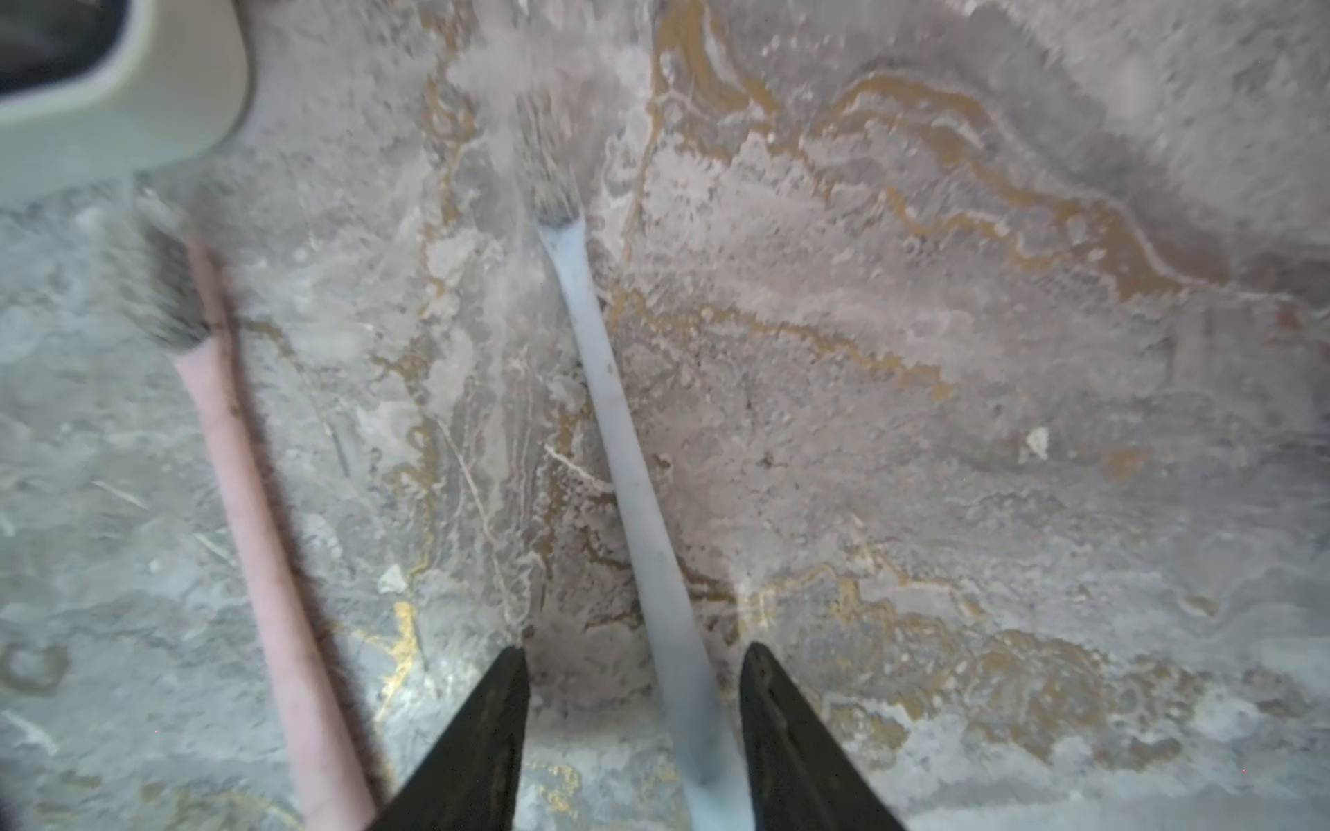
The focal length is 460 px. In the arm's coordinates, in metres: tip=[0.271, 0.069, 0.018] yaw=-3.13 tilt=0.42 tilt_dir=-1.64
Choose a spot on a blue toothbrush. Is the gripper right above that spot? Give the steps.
Blue toothbrush: pixel (632, 467)
Where the gripper would land: (640, 653)
Offset right in the picture ≈ -0.002 m
Offset up in the picture ≈ 0.039 m
Picture right, in the arm's axes = (cos(yaw), sin(yaw)) = (cos(-3.13), sin(-3.13)) = (-1.000, -0.012)
Picture up, in the arm's axes = (-sin(yaw), cos(yaw)) = (0.012, -1.000)
Move = offset right × picture right + offset up × picture up = -0.002 × (-1.000, -0.012) + 0.039 × (0.012, -1.000) = (0.002, -0.039) m
New position = tip + move = (0.271, 0.069) + (0.002, -0.039) = (0.273, 0.030) m
Distance to move = √(0.002² + (-0.039)²) = 0.039 m
Lined up (within 0.02 m)? 0.039 ≥ 0.02, so no
